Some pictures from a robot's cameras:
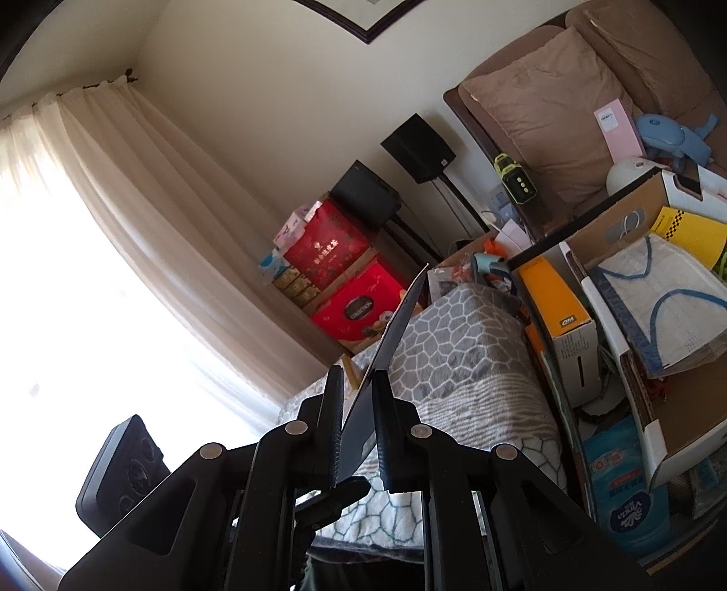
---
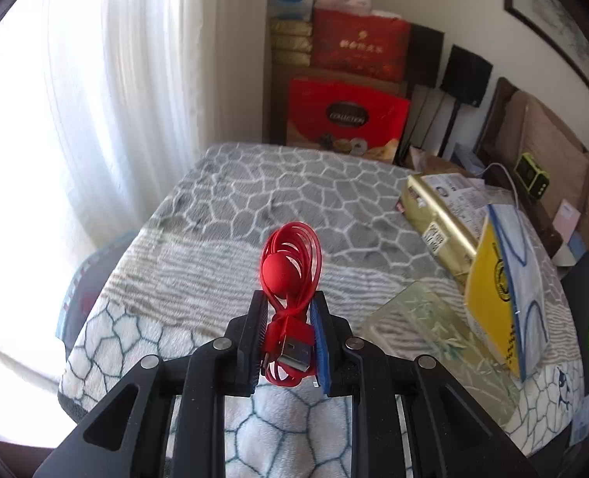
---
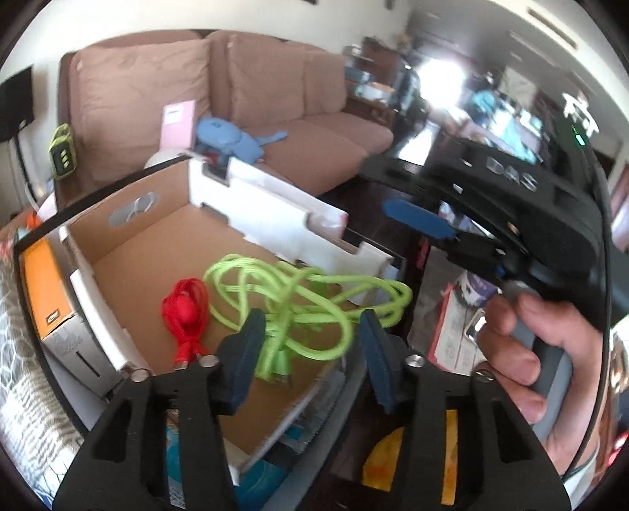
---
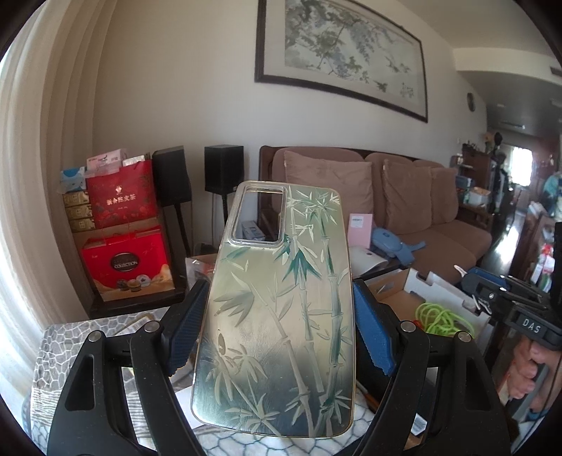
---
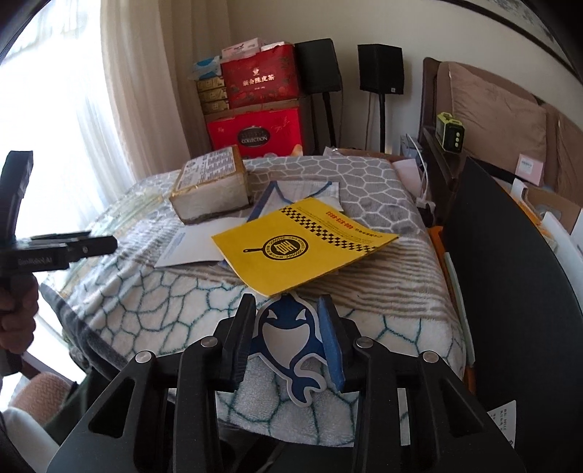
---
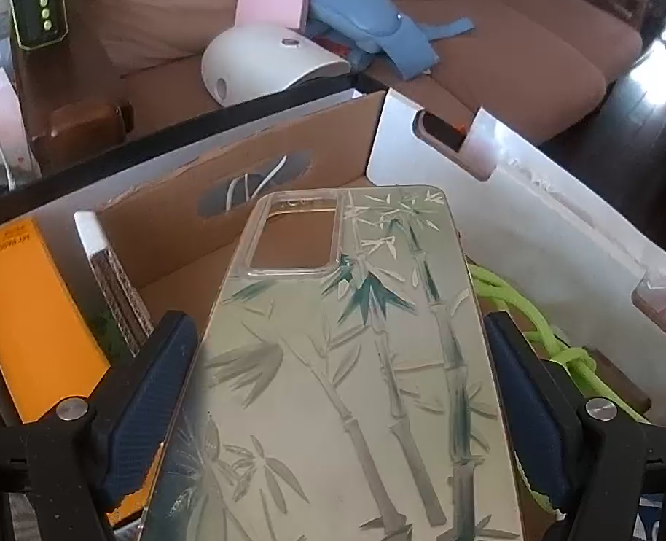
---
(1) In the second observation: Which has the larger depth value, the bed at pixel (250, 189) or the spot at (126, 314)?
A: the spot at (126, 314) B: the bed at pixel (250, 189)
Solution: B
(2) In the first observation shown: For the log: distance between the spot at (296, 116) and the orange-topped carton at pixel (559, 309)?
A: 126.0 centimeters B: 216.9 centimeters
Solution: A
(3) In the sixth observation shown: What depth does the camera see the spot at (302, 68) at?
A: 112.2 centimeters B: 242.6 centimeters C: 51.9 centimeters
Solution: C
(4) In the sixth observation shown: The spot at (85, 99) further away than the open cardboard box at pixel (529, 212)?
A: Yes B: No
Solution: A
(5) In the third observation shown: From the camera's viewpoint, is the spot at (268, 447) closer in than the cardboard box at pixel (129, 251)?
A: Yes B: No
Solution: A
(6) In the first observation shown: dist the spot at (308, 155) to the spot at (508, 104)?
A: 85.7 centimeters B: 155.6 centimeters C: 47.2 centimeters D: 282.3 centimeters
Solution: A
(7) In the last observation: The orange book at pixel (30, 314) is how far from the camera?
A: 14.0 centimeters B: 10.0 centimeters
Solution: A
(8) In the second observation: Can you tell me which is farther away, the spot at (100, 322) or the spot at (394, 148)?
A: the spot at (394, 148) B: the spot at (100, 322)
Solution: A
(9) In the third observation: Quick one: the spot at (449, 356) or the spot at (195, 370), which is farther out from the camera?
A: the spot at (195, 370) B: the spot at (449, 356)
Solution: B
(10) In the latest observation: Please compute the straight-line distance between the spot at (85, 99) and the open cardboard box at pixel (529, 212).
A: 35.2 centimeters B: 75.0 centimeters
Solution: A
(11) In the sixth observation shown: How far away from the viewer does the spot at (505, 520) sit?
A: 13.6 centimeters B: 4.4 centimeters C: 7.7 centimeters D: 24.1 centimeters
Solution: C
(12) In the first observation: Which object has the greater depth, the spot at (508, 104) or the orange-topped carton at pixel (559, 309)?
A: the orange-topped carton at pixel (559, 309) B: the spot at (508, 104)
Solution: B
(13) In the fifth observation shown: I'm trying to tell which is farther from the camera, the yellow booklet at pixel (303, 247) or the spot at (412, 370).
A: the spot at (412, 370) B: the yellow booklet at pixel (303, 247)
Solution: B
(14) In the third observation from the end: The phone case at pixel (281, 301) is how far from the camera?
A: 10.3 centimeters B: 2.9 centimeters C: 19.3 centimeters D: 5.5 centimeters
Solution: A
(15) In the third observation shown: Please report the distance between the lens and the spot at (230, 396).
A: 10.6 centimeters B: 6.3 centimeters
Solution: B
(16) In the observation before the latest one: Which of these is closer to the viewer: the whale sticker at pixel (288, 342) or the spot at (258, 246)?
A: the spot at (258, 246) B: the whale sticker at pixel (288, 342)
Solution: B
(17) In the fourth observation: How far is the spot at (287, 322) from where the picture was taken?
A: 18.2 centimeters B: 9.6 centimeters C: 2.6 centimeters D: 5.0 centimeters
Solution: B
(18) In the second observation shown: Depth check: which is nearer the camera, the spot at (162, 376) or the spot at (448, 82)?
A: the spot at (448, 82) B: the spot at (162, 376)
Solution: B
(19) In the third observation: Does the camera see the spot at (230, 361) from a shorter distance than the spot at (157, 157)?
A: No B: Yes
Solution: B
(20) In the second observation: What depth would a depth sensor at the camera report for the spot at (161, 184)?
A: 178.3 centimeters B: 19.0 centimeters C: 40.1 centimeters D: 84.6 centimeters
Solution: C
